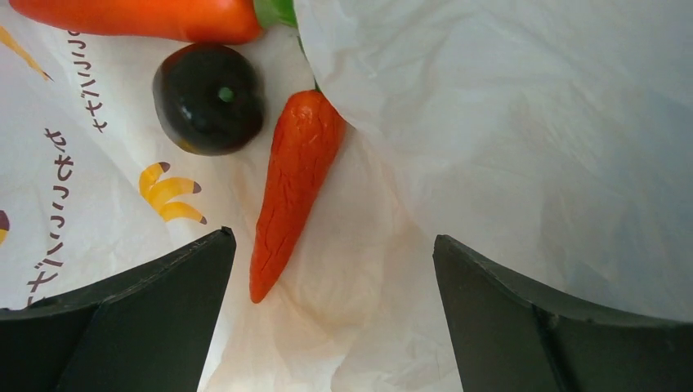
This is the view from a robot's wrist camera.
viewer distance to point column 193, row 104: 196 millimeters
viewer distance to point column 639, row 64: 177 millimeters
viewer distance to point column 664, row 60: 174 millimeters
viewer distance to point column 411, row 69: 201 millimeters
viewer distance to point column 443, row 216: 219 millimeters
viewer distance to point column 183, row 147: 211 millimeters
